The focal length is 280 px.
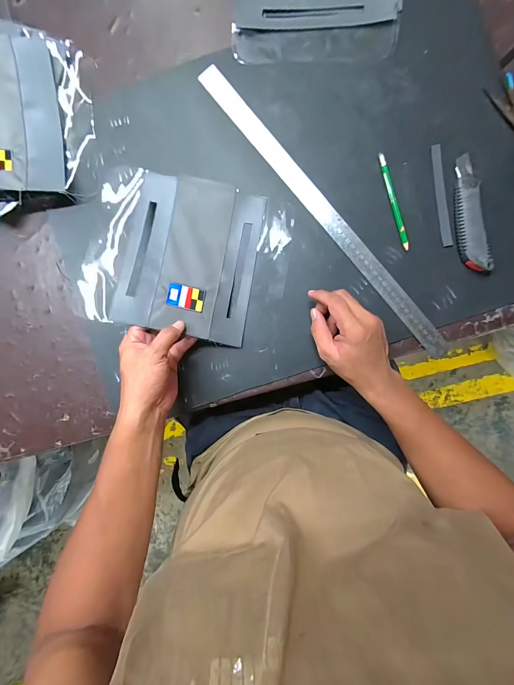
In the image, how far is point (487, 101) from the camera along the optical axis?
15.60 inches

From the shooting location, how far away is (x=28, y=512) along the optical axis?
772 millimetres

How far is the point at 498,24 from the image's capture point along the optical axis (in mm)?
392

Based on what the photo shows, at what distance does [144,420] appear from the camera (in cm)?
33.0

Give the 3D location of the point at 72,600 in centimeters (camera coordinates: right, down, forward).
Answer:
(-19.1, 26.7, 29.2)

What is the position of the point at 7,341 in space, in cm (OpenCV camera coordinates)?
(-37.8, -0.1, 42.9)

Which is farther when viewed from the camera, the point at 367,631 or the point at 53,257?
the point at 53,257

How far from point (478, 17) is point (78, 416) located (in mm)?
809

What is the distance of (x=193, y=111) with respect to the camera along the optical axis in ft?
1.342

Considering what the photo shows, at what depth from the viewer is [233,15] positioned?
0.402 meters

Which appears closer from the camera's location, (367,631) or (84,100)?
(367,631)

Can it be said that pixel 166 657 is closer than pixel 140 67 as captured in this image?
Yes

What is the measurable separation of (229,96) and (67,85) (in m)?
0.237

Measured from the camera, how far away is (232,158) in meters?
0.406

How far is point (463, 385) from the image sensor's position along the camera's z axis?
117.1 cm

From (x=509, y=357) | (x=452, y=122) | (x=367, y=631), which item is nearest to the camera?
(x=367, y=631)

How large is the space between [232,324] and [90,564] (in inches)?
12.50

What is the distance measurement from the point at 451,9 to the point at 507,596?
673 millimetres

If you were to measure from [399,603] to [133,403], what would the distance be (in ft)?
0.950

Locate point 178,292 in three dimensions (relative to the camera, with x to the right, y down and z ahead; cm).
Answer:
(-10.7, -6.8, 38.5)

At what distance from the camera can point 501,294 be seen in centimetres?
39.7

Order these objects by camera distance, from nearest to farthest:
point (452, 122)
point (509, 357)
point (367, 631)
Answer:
point (367, 631) < point (452, 122) < point (509, 357)

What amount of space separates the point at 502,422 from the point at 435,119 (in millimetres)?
1248
